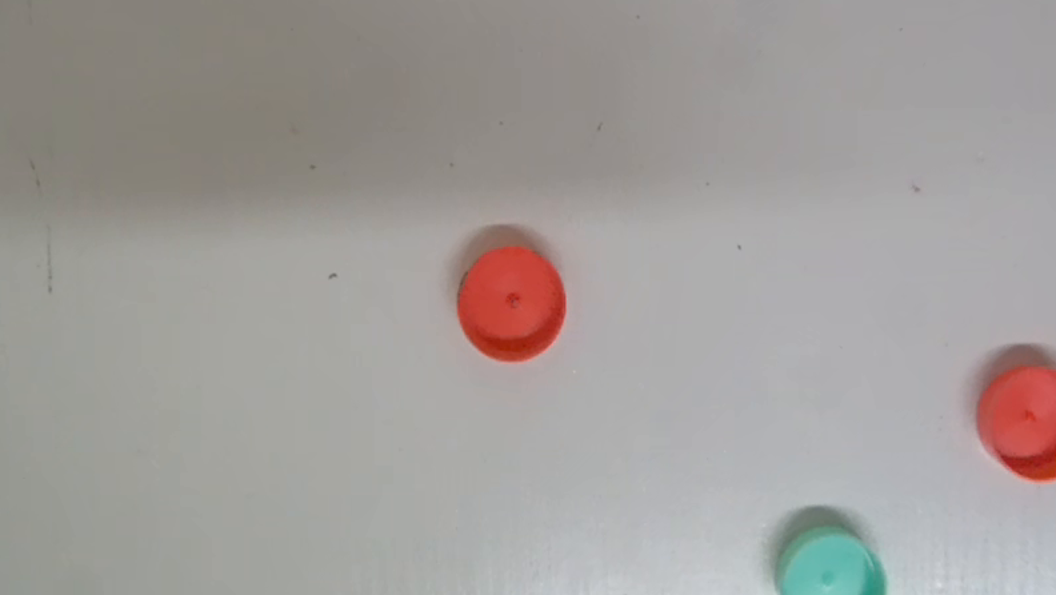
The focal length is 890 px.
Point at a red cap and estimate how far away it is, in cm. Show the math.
Location: (514, 303)
Edges: (472, 343), (551, 264)
Apparent span = sqrt((551 - 472)^2 + (343 - 264)^2) = 112 px
Actual span: about 2.7 cm
Depth = focal length * actual span / apparent span = 890 * 2.7 / 112 = 21.5 cm
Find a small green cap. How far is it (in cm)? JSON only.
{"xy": [834, 591], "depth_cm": 22.4}
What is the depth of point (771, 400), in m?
0.225
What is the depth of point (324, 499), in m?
0.223
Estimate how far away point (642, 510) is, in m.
0.225
